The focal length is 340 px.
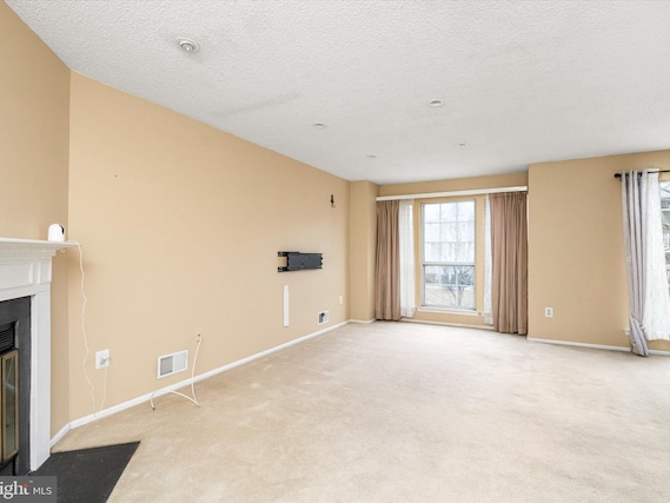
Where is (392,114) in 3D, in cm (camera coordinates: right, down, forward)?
(53, -123, 306)

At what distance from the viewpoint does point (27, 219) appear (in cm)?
203

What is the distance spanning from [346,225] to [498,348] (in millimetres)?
3012

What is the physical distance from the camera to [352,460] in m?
2.01

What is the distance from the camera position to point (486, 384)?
312cm

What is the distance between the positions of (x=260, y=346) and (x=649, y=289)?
4650 mm

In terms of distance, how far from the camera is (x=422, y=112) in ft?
9.82

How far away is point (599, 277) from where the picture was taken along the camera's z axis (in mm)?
4263

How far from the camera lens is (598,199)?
4.26 meters

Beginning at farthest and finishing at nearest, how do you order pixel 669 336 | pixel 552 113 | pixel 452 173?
pixel 452 173
pixel 669 336
pixel 552 113

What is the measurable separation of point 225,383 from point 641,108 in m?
4.40

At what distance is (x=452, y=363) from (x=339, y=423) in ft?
5.96

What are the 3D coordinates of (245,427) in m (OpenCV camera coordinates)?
(-0.61, 1.22, 2.42)

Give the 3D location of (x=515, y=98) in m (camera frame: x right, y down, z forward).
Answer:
(1.45, -1.23, 2.68)

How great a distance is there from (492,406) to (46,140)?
11.7ft

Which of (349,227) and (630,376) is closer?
(630,376)

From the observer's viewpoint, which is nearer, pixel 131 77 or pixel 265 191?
pixel 131 77

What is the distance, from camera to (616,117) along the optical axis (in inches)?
119

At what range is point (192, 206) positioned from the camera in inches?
128

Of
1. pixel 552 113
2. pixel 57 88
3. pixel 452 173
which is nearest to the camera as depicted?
pixel 57 88

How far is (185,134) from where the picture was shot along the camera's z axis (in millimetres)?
3187

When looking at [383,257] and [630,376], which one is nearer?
[630,376]

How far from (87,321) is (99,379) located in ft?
1.45
